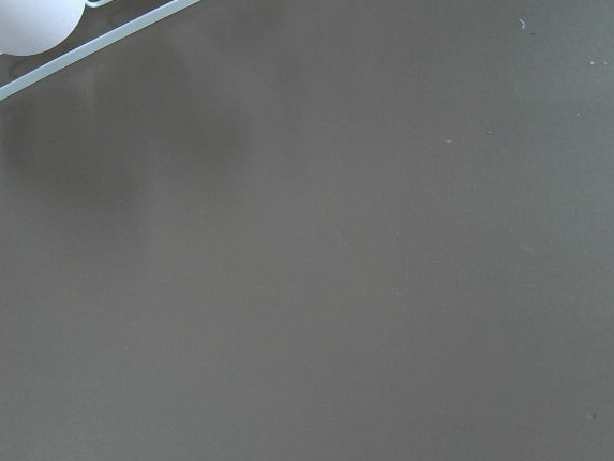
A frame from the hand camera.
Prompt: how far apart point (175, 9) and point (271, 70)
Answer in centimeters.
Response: 8.5 centimetres

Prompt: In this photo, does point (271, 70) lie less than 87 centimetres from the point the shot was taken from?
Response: yes

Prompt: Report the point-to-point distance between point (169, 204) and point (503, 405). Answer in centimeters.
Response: 29.3 centimetres

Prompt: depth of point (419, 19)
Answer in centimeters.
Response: 37.5 centimetres

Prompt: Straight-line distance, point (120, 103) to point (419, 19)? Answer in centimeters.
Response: 23.3 centimetres

